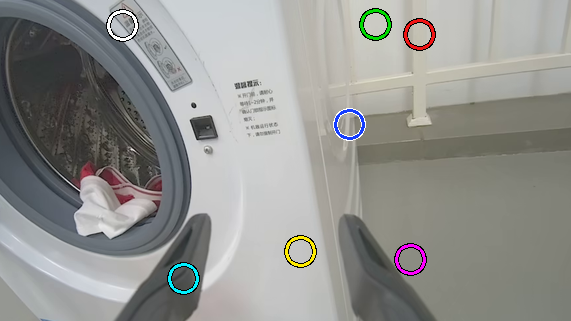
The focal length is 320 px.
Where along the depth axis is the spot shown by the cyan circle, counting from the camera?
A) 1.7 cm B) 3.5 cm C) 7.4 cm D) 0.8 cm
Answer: C) 7.4 cm
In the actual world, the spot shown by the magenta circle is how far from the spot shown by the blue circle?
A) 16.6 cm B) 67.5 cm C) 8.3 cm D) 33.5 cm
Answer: D) 33.5 cm
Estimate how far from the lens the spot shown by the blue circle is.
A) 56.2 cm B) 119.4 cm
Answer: A) 56.2 cm
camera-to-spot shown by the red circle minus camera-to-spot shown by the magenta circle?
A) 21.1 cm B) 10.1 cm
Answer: A) 21.1 cm
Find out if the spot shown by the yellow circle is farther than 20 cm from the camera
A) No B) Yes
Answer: B) Yes
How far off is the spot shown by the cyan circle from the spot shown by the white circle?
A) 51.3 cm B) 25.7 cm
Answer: B) 25.7 cm
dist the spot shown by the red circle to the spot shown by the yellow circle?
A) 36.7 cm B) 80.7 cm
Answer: B) 80.7 cm
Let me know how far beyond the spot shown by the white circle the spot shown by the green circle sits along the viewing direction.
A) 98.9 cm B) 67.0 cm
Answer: B) 67.0 cm
